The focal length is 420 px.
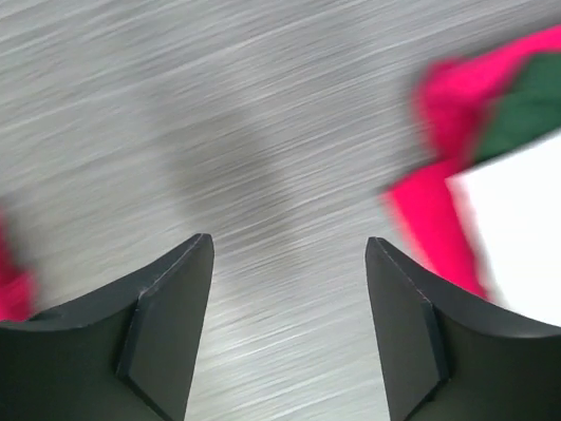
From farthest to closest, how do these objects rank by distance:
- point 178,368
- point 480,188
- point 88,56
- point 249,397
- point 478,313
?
1. point 249,397
2. point 88,56
3. point 480,188
4. point 178,368
5. point 478,313

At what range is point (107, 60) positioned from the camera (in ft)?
0.74

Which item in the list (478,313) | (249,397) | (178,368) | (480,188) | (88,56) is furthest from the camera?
(249,397)

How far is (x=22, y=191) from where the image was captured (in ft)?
0.77

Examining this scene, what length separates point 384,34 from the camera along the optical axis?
0.23 m

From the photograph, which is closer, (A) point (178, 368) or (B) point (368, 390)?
(A) point (178, 368)

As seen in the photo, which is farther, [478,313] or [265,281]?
[265,281]

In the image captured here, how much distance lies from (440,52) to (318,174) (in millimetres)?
99

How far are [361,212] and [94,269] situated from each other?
6.23 inches

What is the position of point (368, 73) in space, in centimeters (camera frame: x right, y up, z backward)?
(5.0, 7.8, -23.1)

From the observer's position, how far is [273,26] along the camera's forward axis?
22.6 cm

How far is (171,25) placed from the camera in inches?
8.84

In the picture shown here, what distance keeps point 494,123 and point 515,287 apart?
0.07 metres

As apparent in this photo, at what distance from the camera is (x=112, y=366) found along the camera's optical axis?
7.5cm

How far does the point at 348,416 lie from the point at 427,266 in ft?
0.35

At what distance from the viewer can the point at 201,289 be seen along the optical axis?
13.9cm

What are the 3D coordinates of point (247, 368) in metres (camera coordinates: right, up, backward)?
(-0.020, -0.095, -0.252)

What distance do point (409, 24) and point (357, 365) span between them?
0.667 ft

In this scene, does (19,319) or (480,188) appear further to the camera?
(19,319)

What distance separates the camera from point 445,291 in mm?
94

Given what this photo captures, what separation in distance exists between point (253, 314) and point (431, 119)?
150 millimetres

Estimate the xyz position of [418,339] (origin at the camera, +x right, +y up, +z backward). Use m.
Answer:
(0.031, -0.028, -0.091)

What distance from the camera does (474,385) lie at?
2.49 inches
